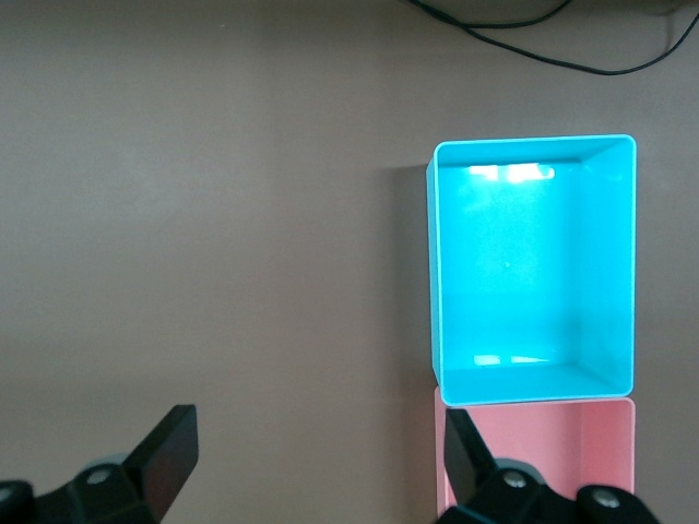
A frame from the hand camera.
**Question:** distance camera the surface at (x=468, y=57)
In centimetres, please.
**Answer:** 58.4cm

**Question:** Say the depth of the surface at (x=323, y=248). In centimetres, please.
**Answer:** 60.1cm

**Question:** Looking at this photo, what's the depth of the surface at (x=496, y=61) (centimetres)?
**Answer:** 58.5cm

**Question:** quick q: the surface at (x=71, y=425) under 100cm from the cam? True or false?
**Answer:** true

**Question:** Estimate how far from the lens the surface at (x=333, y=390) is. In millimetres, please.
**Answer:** 616mm

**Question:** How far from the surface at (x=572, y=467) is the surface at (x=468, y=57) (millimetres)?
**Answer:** 617mm

